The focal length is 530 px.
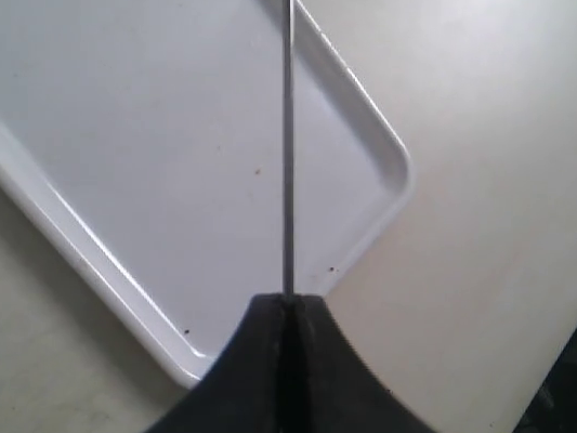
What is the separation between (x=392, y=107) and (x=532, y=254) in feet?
0.494

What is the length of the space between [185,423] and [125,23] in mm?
253

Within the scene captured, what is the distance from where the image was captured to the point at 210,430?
6.8 centimetres

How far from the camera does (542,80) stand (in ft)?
1.395

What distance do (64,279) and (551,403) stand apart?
0.457m

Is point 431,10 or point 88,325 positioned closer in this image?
point 88,325

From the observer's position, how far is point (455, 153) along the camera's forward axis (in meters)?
0.371

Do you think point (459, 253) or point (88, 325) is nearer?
point (88, 325)

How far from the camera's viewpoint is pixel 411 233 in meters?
0.343

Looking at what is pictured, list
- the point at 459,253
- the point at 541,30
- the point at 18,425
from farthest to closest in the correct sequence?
1. the point at 541,30
2. the point at 459,253
3. the point at 18,425

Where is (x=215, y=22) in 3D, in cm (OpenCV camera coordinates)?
(-4.1, -11.1, 30.0)

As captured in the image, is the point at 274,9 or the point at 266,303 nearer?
the point at 266,303

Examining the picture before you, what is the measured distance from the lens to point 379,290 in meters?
0.325

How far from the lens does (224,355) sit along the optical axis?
0.293 feet

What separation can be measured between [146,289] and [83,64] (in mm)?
116

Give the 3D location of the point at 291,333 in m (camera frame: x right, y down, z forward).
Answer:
(0.001, 0.022, 0.103)

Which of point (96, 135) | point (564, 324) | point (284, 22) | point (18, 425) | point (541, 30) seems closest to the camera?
point (18, 425)

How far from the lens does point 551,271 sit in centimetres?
39.7

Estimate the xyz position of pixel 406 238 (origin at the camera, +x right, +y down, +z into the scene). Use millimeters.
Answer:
(75, 14, 341)

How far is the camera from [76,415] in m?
0.242

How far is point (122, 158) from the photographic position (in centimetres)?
26.5

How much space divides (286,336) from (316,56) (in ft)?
0.838

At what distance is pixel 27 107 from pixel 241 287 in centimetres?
13.6
